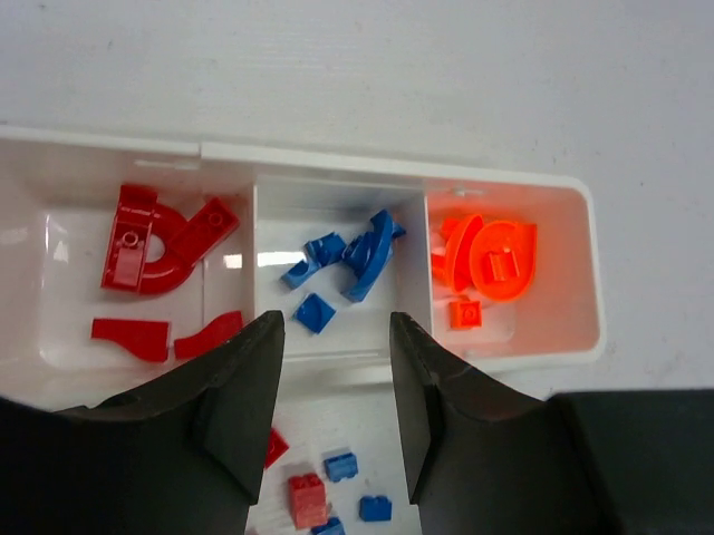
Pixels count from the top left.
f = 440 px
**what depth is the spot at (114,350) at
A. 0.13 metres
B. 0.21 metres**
B

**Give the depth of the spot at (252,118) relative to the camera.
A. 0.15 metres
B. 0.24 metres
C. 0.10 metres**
B

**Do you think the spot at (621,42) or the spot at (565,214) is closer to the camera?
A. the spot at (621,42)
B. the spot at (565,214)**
B

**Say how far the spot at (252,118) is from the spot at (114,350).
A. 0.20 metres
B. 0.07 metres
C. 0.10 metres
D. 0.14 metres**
D

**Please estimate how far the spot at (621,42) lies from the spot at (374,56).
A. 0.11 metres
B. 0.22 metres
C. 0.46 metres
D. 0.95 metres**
B

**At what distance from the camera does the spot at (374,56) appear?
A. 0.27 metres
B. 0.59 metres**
A

